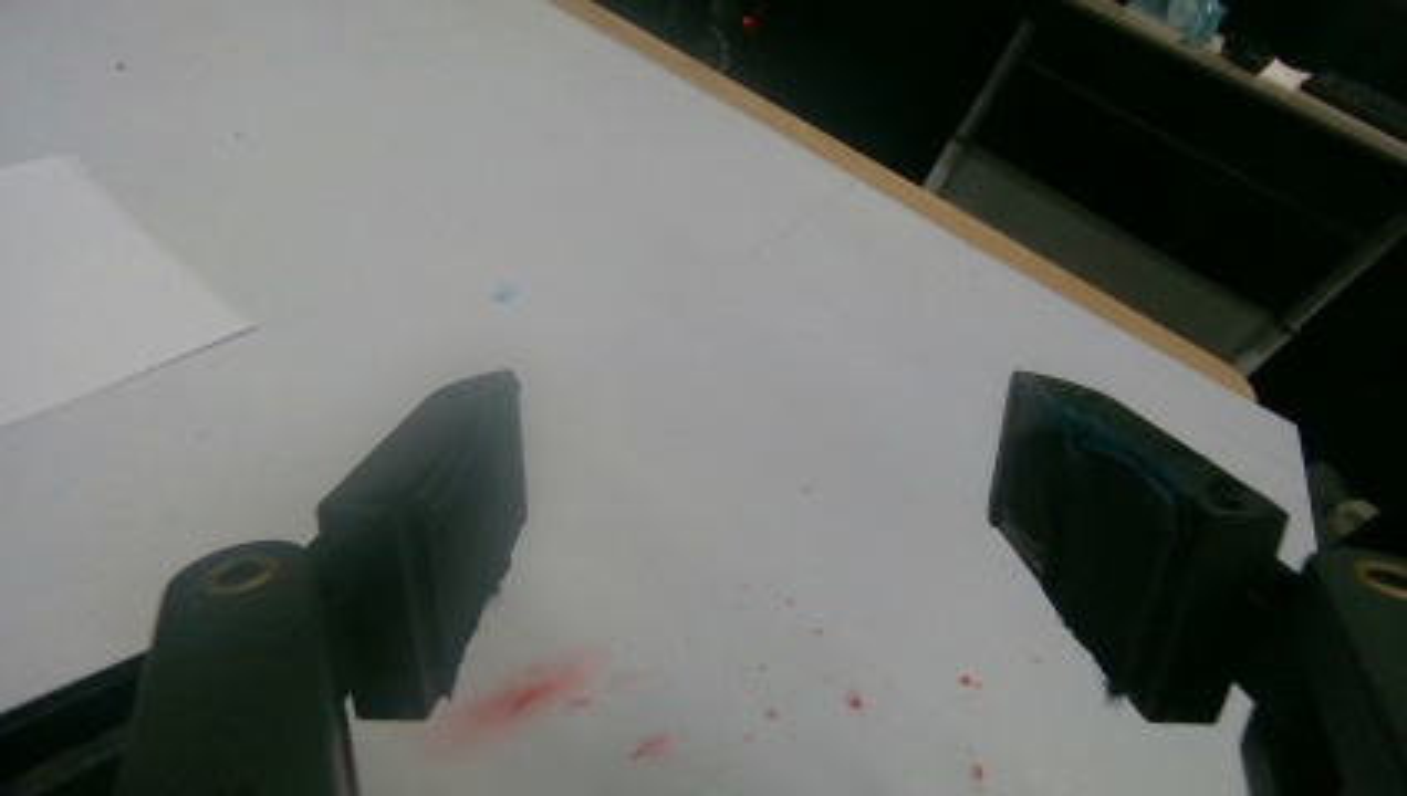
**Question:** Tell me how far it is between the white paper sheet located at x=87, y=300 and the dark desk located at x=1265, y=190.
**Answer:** Best guess: 1.652 m.

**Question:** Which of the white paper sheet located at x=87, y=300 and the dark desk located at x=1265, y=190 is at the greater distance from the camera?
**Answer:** Probably the dark desk.

